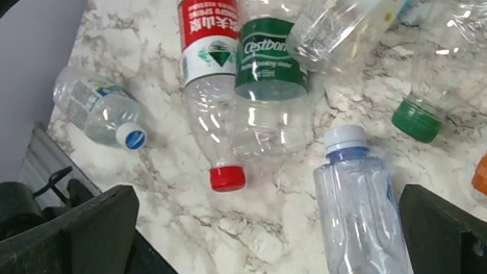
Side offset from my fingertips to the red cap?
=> 0.046 m to the left
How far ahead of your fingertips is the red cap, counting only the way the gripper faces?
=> ~0.151 m
